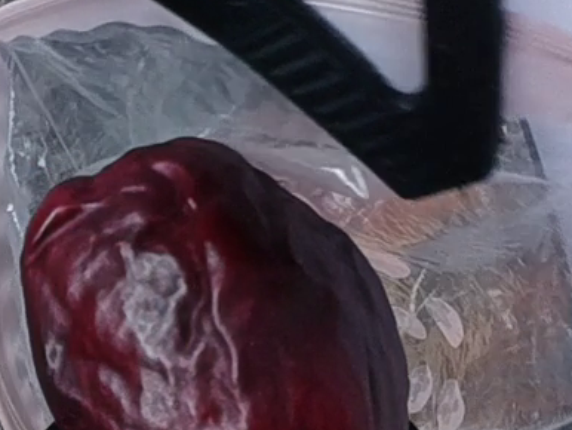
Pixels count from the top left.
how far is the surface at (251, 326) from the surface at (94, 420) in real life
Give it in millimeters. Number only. 28
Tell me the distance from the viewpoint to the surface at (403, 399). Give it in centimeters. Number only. 8.7
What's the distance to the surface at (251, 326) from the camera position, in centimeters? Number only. 6.8
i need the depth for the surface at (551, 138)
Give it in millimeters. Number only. 519
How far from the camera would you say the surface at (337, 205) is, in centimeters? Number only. 42.2
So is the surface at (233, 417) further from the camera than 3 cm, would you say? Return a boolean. true
